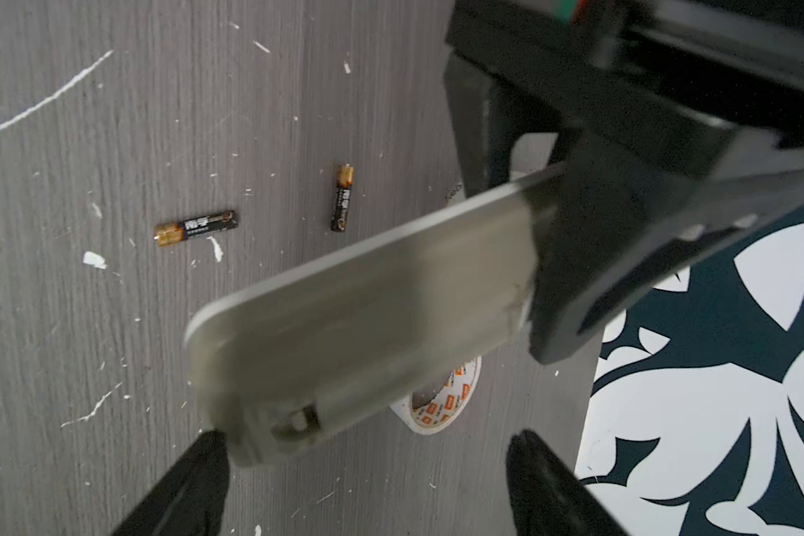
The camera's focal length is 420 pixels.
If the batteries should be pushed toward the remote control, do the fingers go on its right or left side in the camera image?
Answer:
left
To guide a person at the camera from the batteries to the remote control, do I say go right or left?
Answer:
right
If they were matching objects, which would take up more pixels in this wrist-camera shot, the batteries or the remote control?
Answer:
the remote control
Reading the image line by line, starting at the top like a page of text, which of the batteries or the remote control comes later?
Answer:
the remote control
